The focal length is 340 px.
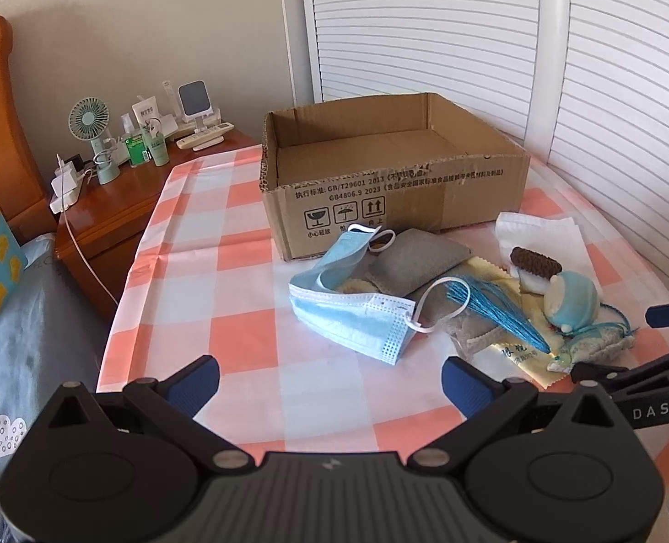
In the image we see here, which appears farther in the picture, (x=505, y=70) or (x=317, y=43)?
(x=317, y=43)

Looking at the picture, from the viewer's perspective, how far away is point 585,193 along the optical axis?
419 millimetres

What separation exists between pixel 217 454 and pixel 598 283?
0.33 metres

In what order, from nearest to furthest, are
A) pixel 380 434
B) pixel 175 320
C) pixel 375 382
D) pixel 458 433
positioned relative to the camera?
pixel 458 433, pixel 380 434, pixel 375 382, pixel 175 320

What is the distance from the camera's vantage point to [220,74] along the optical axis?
86.3 centimetres

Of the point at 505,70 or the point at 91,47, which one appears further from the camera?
the point at 91,47

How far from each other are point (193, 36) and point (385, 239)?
0.90 meters

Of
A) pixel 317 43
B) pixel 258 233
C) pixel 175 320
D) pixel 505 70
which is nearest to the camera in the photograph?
pixel 175 320

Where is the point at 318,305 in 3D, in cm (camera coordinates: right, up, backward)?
(-1.1, -2.3, -23.4)

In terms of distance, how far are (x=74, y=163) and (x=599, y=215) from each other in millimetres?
1064

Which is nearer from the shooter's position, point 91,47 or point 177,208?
point 177,208

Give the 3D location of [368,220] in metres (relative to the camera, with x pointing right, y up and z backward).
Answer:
(0.029, 0.045, -0.295)

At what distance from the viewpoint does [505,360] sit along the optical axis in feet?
0.72

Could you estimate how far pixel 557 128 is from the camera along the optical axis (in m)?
0.42

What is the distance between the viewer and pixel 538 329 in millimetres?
228

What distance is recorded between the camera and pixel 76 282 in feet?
1.82

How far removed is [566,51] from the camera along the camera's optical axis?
329mm

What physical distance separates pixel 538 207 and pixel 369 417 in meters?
0.31

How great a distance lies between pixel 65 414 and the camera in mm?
64

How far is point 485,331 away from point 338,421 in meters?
0.12

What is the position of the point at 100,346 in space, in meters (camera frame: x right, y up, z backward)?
(-0.471, -0.149, -0.554)

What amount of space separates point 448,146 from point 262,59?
2.573 ft

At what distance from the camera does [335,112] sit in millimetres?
456
